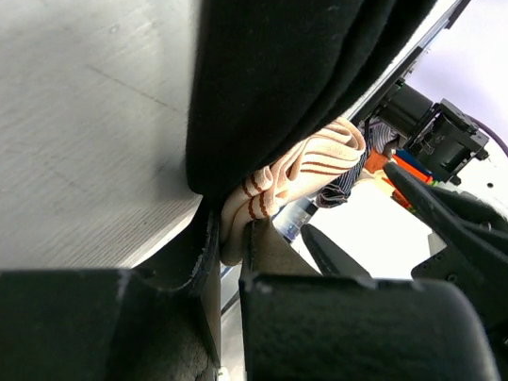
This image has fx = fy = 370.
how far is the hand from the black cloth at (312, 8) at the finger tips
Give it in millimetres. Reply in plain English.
Distance from the fingertips to the black cloth at (312, 8): 92 millimeters.

